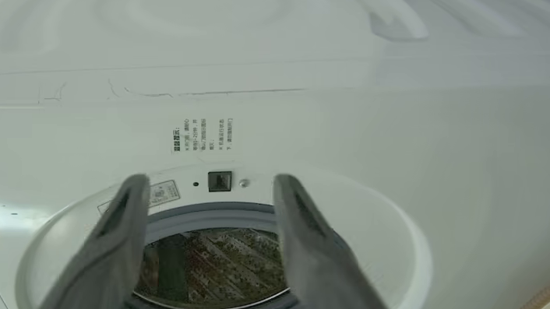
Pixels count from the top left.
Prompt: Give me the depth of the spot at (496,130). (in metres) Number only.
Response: 0.358

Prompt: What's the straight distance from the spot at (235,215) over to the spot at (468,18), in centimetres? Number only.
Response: 34.0

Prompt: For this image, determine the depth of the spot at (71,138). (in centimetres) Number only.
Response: 27.6

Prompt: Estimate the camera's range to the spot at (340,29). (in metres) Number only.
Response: 0.416

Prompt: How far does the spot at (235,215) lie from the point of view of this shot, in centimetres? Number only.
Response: 38.4

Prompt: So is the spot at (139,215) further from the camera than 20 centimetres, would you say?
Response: nope

